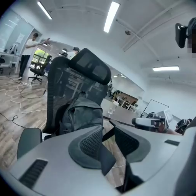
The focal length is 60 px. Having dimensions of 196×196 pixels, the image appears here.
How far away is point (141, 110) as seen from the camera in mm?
2924

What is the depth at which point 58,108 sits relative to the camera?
0.35 m

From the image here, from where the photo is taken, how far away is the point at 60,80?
0.33 metres

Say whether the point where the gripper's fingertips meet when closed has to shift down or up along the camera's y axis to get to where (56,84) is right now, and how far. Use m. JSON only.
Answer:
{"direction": "up", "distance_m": 0.136}

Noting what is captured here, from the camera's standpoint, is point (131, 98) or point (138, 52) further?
point (131, 98)

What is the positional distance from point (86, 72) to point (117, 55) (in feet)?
10.61

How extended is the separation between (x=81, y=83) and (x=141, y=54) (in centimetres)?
340.3

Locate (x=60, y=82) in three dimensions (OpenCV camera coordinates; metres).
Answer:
(-0.236, -0.094, 0.330)

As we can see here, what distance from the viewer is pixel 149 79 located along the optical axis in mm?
2941

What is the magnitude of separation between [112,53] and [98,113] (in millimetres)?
3381

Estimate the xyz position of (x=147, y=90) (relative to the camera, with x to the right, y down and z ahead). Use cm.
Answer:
(328.0, -51.5, 304.1)

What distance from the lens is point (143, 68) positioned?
8.498ft

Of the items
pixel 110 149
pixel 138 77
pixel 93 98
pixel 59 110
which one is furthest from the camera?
pixel 138 77

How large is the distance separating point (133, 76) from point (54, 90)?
3.75m

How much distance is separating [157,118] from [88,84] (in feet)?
1.57

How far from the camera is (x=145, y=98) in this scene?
299.6 cm

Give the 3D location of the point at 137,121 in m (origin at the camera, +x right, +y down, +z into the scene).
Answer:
(0.141, 0.087, 0.171)

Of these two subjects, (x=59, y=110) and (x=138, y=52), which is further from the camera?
(x=138, y=52)

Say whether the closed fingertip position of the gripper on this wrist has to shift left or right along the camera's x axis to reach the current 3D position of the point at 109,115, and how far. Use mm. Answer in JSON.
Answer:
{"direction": "right", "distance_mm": 104}

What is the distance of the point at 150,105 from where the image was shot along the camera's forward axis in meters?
2.44

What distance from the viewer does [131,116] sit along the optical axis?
95.5 cm

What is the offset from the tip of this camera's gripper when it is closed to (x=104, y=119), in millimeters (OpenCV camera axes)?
(42, 175, 476)

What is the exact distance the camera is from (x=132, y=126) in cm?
62.2

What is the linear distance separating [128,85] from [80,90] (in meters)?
5.12

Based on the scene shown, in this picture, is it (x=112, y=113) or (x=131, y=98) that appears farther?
(x=131, y=98)

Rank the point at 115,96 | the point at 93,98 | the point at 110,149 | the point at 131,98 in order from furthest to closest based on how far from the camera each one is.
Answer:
the point at 115,96 > the point at 131,98 > the point at 110,149 > the point at 93,98

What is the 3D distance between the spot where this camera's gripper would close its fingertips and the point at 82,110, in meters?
0.25
